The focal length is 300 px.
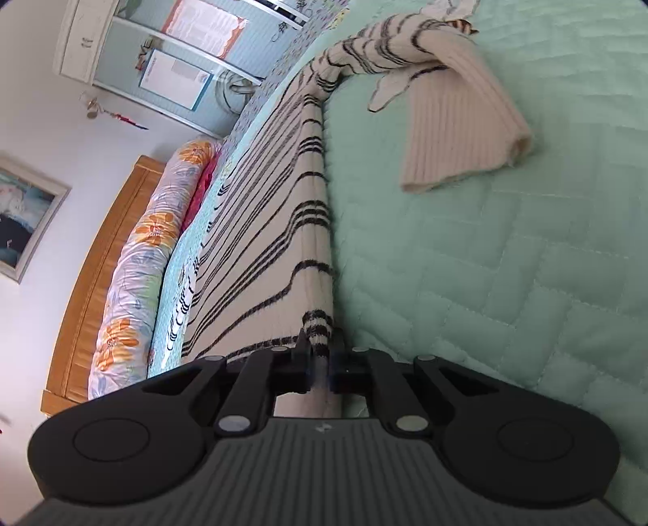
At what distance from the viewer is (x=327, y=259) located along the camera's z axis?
0.17 meters

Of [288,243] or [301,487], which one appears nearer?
[301,487]

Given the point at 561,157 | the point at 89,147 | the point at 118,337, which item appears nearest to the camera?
the point at 561,157

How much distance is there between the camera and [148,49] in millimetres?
1701

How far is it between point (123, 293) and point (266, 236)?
3.392 ft

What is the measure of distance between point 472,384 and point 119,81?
3.17 m

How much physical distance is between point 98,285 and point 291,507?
68.02 inches

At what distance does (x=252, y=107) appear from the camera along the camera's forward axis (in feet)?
3.65

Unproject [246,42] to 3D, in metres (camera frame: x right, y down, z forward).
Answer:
(-0.620, -1.736, 1.826)

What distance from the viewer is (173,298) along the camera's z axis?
85.3cm

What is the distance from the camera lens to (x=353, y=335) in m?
0.14

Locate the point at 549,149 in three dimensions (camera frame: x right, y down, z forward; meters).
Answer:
(0.079, -0.040, 0.079)

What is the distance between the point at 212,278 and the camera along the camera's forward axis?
1.319 ft

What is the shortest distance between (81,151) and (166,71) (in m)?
0.99

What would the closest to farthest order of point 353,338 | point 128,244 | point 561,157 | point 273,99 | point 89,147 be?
1. point 561,157
2. point 353,338
3. point 273,99
4. point 128,244
5. point 89,147

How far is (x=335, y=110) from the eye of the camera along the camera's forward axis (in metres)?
0.26

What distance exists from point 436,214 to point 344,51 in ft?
0.66

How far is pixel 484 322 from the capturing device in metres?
0.09

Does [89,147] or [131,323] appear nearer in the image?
[131,323]

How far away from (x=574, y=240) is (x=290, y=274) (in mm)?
154

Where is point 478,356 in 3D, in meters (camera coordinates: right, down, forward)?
(0.049, 0.030, 0.085)

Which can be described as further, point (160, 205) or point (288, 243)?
point (160, 205)

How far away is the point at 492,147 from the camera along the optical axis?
93 millimetres
